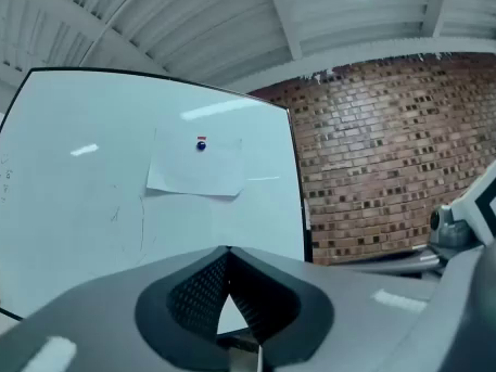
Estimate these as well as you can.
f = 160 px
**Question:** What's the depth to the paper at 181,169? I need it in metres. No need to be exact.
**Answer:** 0.48 metres

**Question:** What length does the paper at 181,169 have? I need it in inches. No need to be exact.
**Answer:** 11 inches

